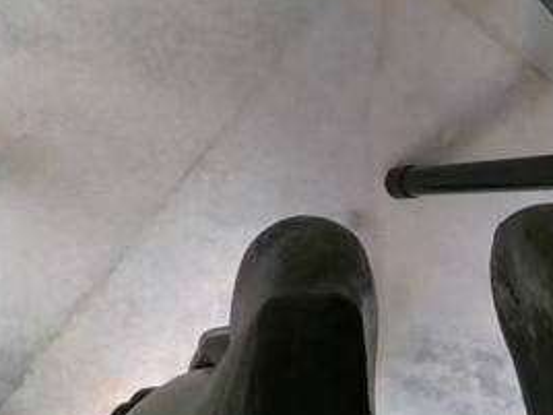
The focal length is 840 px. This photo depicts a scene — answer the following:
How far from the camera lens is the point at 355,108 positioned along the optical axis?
2.062 feet

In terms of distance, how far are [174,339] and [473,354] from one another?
229mm

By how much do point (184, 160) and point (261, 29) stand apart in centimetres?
11.4

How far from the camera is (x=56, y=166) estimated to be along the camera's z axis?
0.65 m

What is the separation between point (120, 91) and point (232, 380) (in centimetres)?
59.2

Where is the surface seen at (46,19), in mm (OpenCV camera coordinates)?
(-173, -142, 646)

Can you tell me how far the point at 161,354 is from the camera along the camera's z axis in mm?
642

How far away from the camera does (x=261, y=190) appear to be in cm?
63.6

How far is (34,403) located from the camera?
652 millimetres

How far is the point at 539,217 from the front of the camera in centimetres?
9.2

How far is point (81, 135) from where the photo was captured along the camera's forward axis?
646 millimetres

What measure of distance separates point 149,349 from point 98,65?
0.723 feet

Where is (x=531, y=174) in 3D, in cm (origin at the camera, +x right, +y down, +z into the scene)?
(15.4, -1.9, 48.9)

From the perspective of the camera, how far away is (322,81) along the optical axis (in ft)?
2.07

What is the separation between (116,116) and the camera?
643mm

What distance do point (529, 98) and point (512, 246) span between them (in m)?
0.56

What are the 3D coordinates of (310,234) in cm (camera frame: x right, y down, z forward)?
(0.4, 0.3, 10.1)

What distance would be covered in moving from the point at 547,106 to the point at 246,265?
1.854ft
